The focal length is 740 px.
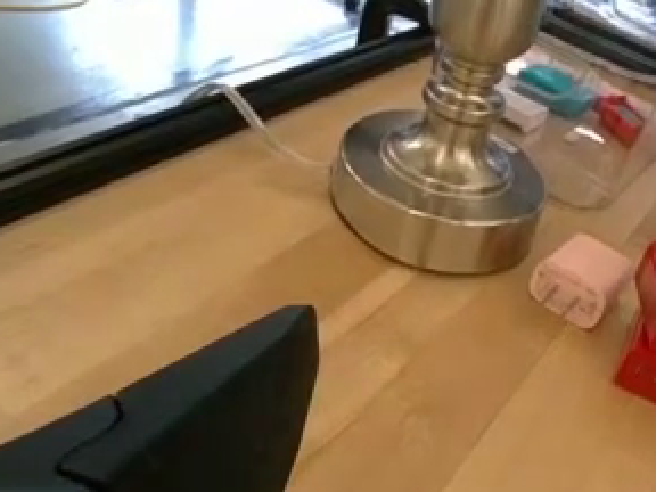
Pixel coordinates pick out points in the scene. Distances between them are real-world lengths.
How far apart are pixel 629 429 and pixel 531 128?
0.293 metres

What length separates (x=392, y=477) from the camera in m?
0.298

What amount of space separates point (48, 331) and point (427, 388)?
0.530 feet

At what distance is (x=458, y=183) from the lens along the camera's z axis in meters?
0.405

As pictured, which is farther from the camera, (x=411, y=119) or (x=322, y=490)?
(x=411, y=119)

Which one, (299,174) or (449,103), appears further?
(299,174)

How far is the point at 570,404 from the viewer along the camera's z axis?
1.111ft

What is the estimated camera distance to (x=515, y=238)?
407mm

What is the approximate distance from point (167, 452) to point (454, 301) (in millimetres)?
327

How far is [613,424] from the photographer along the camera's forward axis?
33.1cm

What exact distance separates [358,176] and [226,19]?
2720mm

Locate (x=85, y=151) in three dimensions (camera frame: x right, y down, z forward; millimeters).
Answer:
(-125, -51, 421)

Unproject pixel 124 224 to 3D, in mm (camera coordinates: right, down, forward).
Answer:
(-100, -12, 401)

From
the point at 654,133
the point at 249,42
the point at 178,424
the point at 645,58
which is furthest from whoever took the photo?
the point at 249,42

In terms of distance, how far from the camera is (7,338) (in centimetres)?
33.2

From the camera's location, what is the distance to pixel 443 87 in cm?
39.7

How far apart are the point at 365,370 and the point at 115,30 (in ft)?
8.493

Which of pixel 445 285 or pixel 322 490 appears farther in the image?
pixel 445 285

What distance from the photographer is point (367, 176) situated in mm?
409

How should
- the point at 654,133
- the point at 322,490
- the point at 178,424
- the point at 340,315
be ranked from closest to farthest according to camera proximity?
the point at 178,424
the point at 322,490
the point at 340,315
the point at 654,133

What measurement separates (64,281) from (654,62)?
62.0 cm

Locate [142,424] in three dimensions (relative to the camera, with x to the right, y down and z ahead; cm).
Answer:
(-1.7, 1.7, 7.4)

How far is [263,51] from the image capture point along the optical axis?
280.3 cm
